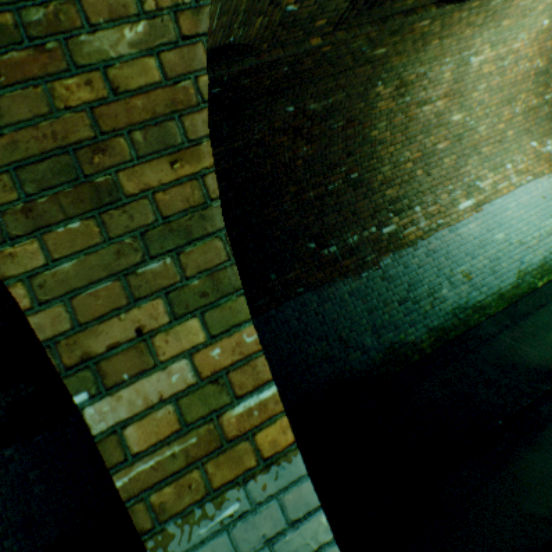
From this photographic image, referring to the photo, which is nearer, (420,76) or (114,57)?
(114,57)

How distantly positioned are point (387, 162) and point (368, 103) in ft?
3.83

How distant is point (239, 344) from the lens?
52.4 inches

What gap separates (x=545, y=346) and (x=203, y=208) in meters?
7.20

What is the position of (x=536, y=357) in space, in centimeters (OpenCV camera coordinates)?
(367, 110, 689)

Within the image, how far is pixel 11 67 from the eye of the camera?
1021 mm

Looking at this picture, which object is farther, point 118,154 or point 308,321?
point 308,321

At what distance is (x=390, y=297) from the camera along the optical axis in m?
7.25

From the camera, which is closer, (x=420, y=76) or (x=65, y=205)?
(x=65, y=205)

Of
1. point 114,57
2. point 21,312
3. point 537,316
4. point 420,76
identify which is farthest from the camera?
point 537,316

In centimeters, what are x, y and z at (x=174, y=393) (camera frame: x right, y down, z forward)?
(-29, 32, 126)

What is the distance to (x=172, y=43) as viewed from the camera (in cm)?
118

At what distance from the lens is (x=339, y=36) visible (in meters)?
4.42

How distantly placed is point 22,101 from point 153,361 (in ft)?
2.55

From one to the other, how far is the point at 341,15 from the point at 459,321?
17.1 ft

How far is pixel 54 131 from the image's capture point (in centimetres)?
110

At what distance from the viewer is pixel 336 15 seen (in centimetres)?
414

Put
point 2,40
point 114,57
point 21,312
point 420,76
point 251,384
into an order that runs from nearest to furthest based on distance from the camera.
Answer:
point 2,40, point 114,57, point 251,384, point 21,312, point 420,76

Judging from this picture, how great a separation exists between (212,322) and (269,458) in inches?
16.3

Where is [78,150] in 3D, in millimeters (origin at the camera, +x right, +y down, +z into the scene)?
(-542, -343, 1137)

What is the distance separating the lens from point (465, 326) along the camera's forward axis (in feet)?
24.9

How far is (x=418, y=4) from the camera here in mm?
4741

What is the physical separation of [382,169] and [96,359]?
6720 millimetres
